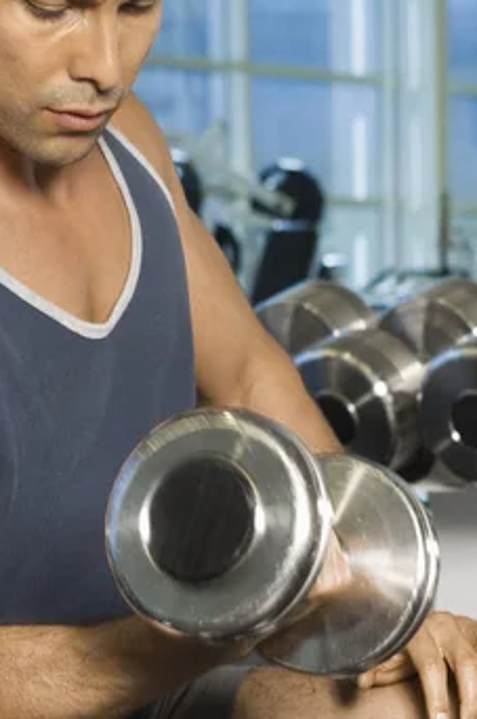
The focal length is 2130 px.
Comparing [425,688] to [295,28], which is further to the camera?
[295,28]

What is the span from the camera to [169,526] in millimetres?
1308

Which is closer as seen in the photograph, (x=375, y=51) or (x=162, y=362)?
(x=162, y=362)

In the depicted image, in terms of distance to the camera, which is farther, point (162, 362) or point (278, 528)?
point (162, 362)

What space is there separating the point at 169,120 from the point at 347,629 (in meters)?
3.04

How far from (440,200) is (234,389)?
6.54 feet

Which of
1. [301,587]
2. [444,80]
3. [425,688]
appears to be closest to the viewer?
[301,587]

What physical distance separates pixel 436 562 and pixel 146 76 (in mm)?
3055

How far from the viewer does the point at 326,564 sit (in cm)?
140

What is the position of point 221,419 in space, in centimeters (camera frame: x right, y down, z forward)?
(-1, 4, 133)

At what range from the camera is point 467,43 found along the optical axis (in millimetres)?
3895

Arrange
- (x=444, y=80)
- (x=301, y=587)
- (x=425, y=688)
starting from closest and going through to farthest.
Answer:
(x=301, y=587) → (x=425, y=688) → (x=444, y=80)

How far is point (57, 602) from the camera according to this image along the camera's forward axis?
1.74m

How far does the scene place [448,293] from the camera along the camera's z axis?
9.98 feet

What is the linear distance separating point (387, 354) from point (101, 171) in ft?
3.30

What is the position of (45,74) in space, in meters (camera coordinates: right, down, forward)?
(-0.15, -0.22, 1.64)

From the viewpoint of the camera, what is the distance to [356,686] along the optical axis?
1684 millimetres

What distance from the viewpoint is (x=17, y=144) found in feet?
5.62

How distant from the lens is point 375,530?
144cm

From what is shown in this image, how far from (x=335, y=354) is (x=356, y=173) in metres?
1.35

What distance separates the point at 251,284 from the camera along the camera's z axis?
4.30 metres

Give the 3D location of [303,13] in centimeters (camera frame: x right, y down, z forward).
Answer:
(13, -69, 427)

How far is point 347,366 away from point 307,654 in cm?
145
